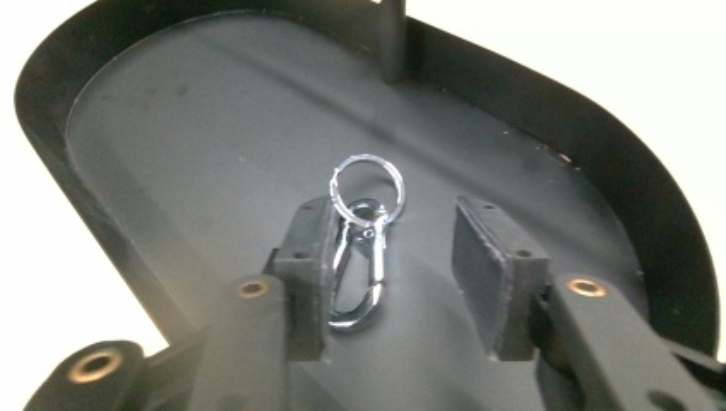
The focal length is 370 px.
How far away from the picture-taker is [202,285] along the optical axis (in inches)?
5.41

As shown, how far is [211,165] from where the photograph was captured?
0.169 m

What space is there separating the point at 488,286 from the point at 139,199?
0.150 meters

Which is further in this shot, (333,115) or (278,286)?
(333,115)

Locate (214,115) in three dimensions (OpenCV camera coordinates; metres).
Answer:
(-0.074, -0.045, 0.187)

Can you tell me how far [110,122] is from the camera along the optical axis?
0.190 m

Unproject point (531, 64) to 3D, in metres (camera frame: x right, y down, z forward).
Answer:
(0.091, -0.076, 0.199)

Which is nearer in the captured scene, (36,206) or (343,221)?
(343,221)

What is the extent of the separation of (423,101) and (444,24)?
2.97 inches

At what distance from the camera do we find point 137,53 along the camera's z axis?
0.728 ft

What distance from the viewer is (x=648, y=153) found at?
0.119 metres

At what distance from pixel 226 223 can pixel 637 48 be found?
23.0 centimetres

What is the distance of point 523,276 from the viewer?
0.234 feet

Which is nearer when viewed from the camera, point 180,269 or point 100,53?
point 180,269

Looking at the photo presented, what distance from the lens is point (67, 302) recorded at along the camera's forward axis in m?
0.138

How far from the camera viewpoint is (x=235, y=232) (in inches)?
5.86

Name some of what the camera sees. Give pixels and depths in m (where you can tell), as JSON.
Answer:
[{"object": "key ring", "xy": [358, 257]}, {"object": "black oval tray", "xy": [600, 172], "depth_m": 0.142}]

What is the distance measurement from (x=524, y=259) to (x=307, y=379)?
0.264 feet
